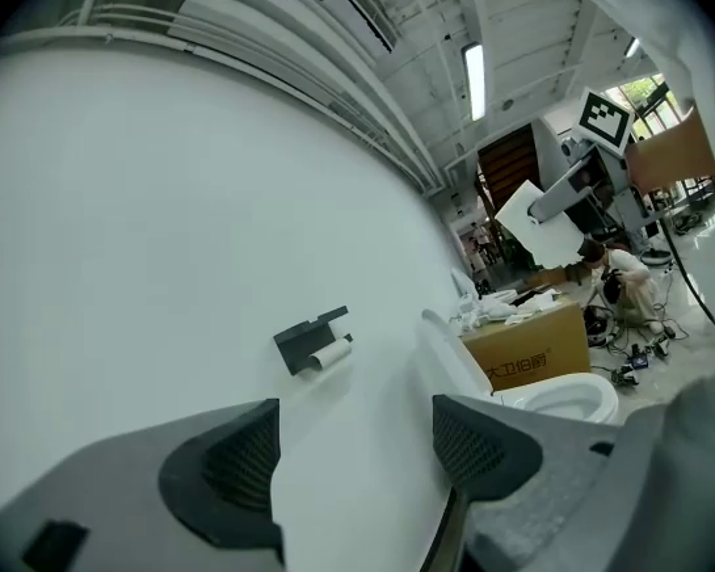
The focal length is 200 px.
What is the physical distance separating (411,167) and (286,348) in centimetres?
327.9

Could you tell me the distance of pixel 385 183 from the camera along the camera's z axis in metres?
1.875

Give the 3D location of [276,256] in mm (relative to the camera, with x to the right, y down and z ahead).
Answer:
(-218, -82, 512)

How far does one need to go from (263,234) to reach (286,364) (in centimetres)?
34.7

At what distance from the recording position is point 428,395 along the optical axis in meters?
0.801

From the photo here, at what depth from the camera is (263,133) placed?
70.3 centimetres

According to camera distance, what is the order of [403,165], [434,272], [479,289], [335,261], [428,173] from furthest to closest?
[479,289]
[428,173]
[403,165]
[434,272]
[335,261]

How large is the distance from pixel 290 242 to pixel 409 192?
9.240ft

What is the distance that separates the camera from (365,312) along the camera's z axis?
0.707 meters

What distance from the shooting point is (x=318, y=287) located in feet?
1.914

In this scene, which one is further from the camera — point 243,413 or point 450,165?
point 450,165

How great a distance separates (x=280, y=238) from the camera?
1.802 ft

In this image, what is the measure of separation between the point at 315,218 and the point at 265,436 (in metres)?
0.743

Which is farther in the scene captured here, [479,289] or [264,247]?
[479,289]

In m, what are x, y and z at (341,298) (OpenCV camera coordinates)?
(-0.052, 0.040, 0.644)

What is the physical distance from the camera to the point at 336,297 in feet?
2.058

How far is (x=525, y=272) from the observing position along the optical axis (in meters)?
3.432

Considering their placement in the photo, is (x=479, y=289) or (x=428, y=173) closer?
(x=428, y=173)

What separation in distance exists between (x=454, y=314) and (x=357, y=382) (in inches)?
62.28

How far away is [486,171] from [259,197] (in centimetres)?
505.1

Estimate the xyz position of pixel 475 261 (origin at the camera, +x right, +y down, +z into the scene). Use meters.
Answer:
(3.435, -0.755, 5.301)

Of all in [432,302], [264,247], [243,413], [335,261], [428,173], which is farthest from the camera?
[428,173]

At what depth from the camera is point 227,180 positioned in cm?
47.8
